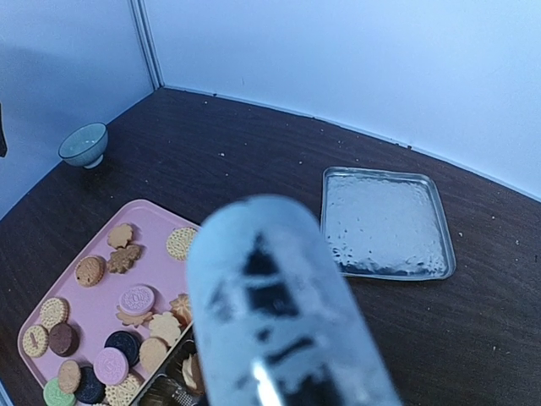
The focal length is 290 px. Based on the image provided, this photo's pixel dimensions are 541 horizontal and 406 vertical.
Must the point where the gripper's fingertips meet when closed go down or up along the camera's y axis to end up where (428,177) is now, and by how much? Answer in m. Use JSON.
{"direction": "up", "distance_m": 0.094}

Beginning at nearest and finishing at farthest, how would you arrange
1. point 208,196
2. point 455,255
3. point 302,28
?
point 455,255 < point 208,196 < point 302,28

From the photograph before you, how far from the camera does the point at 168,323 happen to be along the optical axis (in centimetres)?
27.9

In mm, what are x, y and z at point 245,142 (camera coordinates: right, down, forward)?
(-54, -107, 519)

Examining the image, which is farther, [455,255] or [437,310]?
[455,255]

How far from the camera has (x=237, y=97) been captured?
66.9cm

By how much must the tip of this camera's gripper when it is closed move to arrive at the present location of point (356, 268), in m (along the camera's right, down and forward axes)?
(0.098, 0.028, 0.243)

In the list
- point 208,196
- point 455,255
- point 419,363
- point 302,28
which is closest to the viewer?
point 419,363

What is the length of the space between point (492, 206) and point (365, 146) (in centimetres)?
25.5

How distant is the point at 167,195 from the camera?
43.7cm

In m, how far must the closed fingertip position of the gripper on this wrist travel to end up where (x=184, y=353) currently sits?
0.192

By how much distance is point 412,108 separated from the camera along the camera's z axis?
1.534ft

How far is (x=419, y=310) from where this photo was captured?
29.2 cm

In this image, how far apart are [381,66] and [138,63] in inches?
24.82

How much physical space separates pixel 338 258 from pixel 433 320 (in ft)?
0.467

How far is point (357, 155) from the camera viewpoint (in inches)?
18.97

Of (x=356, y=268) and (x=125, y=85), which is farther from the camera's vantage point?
(x=125, y=85)

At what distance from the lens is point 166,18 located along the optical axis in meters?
0.583

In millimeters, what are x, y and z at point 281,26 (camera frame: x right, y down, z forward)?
(12, -335, 483)

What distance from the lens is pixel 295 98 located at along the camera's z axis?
1.929 ft

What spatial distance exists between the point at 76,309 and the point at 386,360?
387 millimetres

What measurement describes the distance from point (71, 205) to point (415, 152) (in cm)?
64.2

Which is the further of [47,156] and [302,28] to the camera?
[47,156]

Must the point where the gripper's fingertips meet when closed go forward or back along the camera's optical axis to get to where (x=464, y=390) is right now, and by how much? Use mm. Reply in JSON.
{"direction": "back", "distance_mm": 41}

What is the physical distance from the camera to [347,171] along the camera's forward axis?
44.9 centimetres

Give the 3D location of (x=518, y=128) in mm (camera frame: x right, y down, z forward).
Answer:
(428, -128, 365)

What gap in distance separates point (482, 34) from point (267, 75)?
432 millimetres
